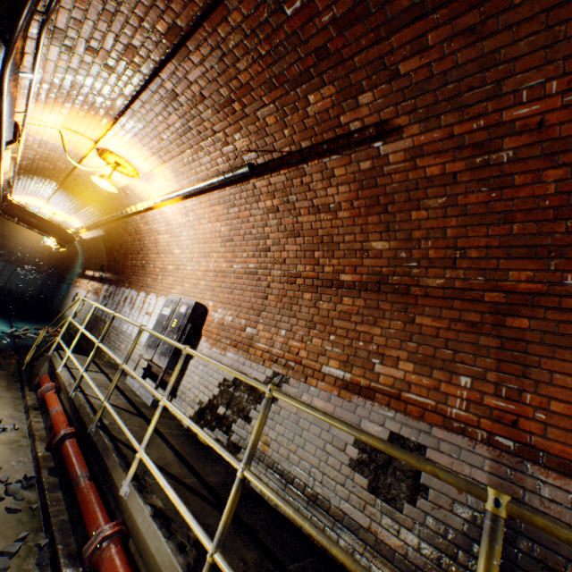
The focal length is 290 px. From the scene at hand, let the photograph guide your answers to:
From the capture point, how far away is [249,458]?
1818 mm

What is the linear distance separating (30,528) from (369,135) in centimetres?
517

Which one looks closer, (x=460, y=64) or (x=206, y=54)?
(x=460, y=64)

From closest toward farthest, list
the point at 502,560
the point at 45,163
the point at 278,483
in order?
1. the point at 502,560
2. the point at 278,483
3. the point at 45,163

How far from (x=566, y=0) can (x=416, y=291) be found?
6.86 feet

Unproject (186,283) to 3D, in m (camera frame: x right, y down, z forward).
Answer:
(-2.19, -0.05, 6.30)

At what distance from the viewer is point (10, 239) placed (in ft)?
52.7

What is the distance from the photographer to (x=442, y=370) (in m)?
2.55

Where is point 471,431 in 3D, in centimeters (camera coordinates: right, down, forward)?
(147, 115, 227)

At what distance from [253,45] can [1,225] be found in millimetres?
20456

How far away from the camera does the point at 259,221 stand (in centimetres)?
435

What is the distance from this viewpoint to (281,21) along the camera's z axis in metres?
2.16

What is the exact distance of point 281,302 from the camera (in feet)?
13.6

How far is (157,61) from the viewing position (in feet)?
9.90

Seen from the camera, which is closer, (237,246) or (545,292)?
(545,292)

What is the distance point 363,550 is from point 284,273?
9.99ft

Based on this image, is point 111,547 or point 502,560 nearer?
point 502,560

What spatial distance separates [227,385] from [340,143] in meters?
3.55

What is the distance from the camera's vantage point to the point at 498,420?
2.19 meters

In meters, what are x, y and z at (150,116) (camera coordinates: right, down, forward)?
(-1.77, -2.22, 3.74)

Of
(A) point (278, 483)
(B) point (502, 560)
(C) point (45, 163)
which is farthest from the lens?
(C) point (45, 163)

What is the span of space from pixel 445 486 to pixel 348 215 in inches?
104

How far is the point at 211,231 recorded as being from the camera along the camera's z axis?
17.6 ft
